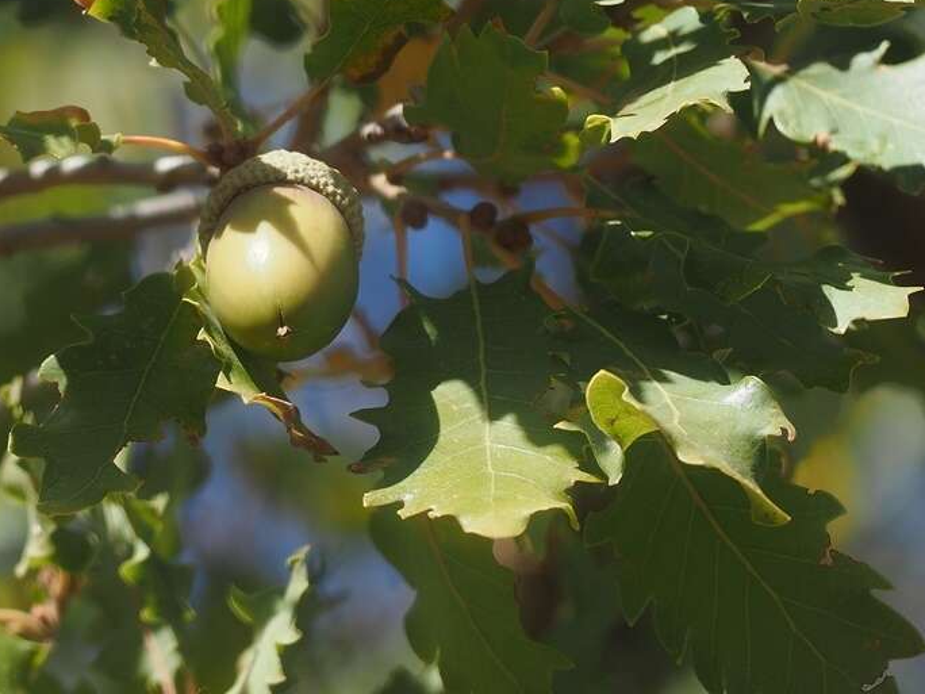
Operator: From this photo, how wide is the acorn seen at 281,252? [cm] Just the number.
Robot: 1.9
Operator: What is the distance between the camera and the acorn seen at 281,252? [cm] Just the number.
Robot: 28.4
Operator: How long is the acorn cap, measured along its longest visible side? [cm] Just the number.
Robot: 1.8
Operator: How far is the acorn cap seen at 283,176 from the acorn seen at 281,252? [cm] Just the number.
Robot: 1.8
